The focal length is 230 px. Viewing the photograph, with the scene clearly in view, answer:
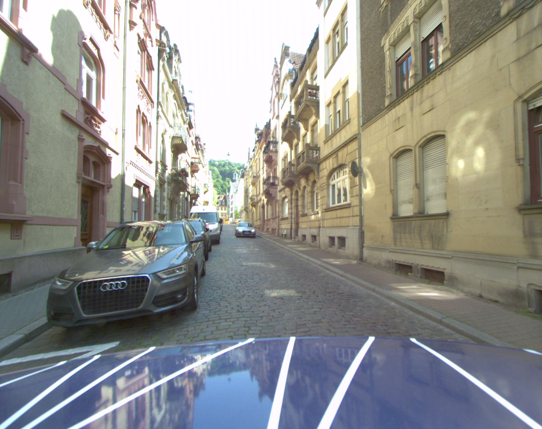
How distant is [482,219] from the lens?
13.6ft

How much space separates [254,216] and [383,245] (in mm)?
34191

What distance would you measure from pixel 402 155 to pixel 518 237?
3.62m

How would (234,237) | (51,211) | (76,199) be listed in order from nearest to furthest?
1. (51,211)
2. (76,199)
3. (234,237)

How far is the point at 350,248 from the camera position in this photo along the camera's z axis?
8.90 metres

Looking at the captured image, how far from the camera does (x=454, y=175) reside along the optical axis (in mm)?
4733

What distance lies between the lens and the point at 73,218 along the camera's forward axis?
727cm

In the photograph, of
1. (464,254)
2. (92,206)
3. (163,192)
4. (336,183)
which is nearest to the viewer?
(464,254)

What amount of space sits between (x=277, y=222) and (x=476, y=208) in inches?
719

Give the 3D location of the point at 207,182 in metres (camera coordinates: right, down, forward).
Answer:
(-14.14, -7.29, 55.91)

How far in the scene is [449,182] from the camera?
4.85 m

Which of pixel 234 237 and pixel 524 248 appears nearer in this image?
pixel 524 248

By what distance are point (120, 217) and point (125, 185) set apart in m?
1.54

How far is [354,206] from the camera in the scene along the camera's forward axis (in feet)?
28.6

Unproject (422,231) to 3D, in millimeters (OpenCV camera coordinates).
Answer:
(3855, 435, 5529)

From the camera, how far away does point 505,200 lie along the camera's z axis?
12.3ft

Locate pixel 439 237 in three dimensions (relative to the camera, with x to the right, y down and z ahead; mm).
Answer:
(3920, 520, 5023)

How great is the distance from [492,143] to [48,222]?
9.93 m

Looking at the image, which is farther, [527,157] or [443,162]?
[443,162]

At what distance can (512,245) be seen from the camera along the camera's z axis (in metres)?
3.63

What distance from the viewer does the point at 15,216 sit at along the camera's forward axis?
211 inches

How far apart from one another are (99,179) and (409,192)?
10.3m

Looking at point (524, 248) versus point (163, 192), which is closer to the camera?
point (524, 248)
